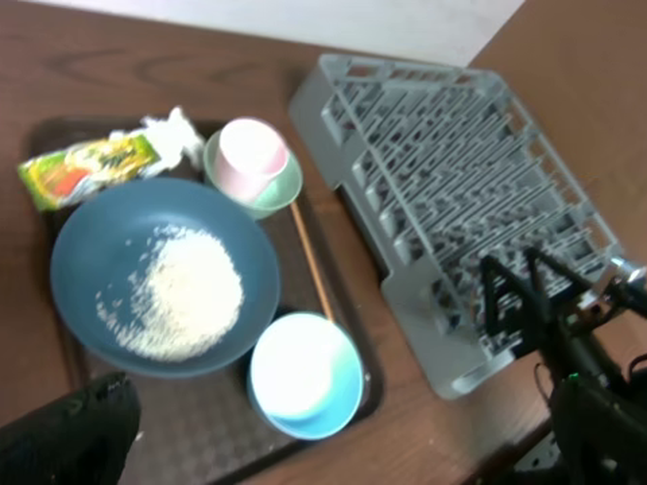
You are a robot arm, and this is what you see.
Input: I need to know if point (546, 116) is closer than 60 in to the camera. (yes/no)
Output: Yes
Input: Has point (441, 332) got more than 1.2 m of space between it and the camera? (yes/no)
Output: No
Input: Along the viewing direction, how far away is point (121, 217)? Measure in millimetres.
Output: 445 mm
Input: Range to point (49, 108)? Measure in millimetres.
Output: 494 mm
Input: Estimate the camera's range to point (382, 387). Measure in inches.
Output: 19.9 in
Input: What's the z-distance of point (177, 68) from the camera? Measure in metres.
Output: 0.611 m
